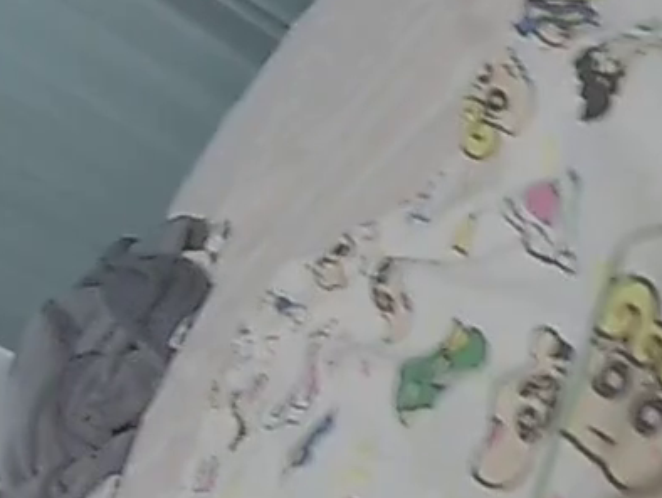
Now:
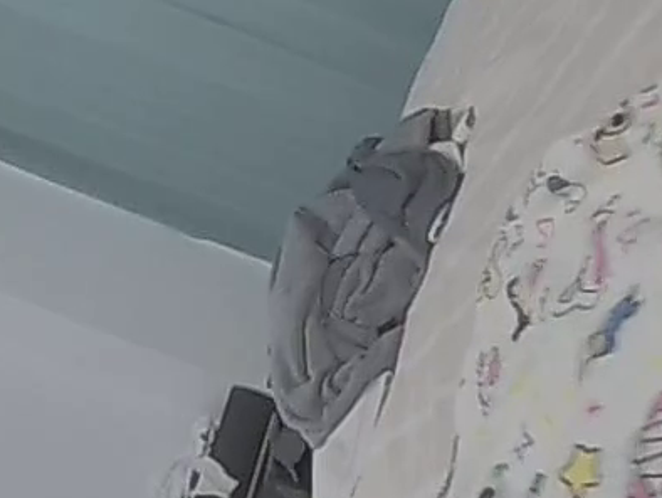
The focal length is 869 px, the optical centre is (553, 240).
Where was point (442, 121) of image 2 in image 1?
[199, 230]
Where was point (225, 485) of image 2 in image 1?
out of view
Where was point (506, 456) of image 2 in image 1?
out of view
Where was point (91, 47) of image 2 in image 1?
out of view
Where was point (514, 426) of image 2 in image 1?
out of view
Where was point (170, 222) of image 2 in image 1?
out of view
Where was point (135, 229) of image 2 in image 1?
out of view
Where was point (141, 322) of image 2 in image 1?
out of view
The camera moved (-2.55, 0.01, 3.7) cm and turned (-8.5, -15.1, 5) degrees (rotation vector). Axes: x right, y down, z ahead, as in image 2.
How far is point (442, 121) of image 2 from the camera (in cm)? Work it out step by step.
Same point in image 1: (199, 230)
Lens distortion: too large to triangulate
Estimated depth ≈ 96.6 cm
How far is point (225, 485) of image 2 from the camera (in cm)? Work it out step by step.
Same point in image 1: out of view, so can't triangulate
Estimated depth ≈ 249.6 cm
